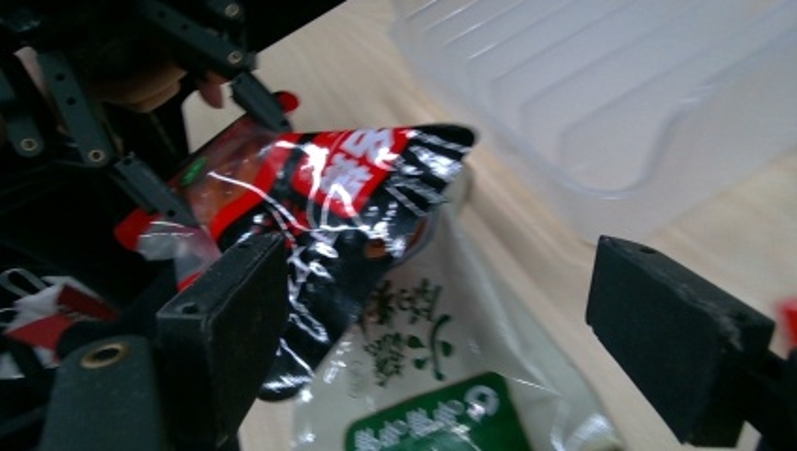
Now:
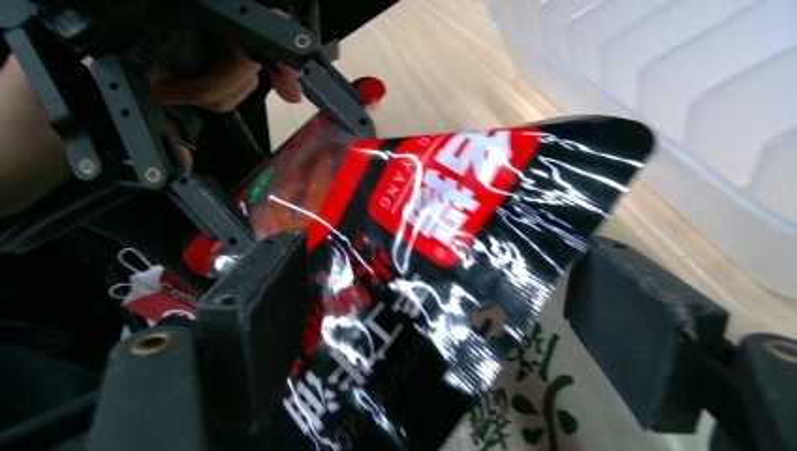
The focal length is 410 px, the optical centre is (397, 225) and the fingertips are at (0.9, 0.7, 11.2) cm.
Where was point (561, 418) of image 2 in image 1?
[441, 346]
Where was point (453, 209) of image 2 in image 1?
[354, 180]
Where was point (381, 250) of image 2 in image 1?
[301, 210]
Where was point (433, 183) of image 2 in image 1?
[339, 163]
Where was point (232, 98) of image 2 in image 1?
[153, 101]
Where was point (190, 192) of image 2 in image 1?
[133, 172]
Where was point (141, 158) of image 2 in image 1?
[86, 141]
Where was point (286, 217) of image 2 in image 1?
[221, 193]
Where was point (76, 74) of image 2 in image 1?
[14, 63]
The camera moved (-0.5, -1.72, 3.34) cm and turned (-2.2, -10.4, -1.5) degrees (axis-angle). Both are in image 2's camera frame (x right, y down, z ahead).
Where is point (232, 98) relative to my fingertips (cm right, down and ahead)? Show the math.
Match in image 1: (153, 101)
Lens distortion: small
Without the rotation = (153, 101) rotated by (2.2, 10.4, 1.5) degrees = (246, 90)
Shift in x = 246 - 232 = 14 px
Pixels from centre = 246 - 397 = -151 px
Depth = (focal length * move right - pixels from centre * move ahead) / shift = (410 * (-0.5) - (-151) * 3.34) / 14 = (-205 - (-504.34)) / 14 = 299.34 / 14 = 21.4 cm
Right of the camera = (x - centre x) * depth / focal length = (232 - 397) * 21.4 / 410 = -8.6 cm
Down from the camera = (y - centre y) * depth / focal length = (98 - 225) * 21.4 / 410 = -6.6 cm
From the fingertips = (right, down, depth) - fingertips = (-8.6, -6.6, 21.4) - (0.9, 0.7, 11.2) = (-9.5, -7.3, 10.2) cm
Is that point where the fingertips would close? no
